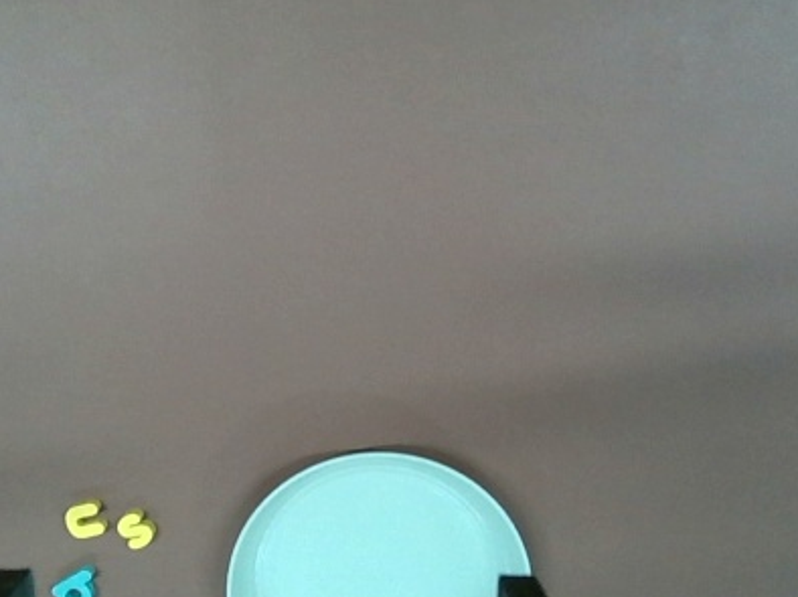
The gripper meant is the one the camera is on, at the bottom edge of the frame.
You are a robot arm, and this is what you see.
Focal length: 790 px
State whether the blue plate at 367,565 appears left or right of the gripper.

right

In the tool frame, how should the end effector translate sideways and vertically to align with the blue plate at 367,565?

4.3 centimetres right, 15.5 centimetres down

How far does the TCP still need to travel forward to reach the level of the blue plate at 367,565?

~34.6 centimetres

